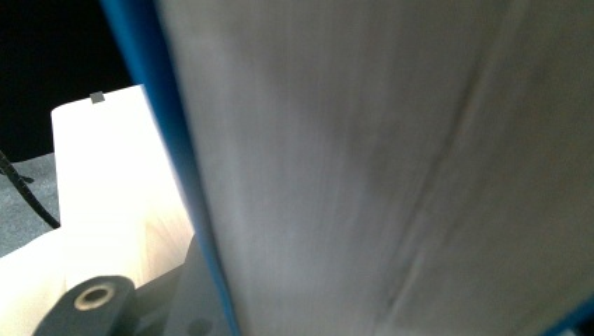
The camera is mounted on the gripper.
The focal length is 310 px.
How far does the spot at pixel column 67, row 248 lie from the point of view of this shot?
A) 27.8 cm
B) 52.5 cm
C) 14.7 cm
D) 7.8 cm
A) 27.8 cm
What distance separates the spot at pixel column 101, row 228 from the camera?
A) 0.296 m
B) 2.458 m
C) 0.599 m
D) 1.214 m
A) 0.296 m
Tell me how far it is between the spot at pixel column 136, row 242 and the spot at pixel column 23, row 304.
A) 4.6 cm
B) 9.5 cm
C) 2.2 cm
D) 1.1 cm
B) 9.5 cm
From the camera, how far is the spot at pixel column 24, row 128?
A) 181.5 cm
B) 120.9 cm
B) 120.9 cm
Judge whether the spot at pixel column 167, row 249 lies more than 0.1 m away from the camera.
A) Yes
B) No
A) Yes
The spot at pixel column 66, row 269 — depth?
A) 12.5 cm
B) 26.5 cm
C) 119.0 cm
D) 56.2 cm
B) 26.5 cm
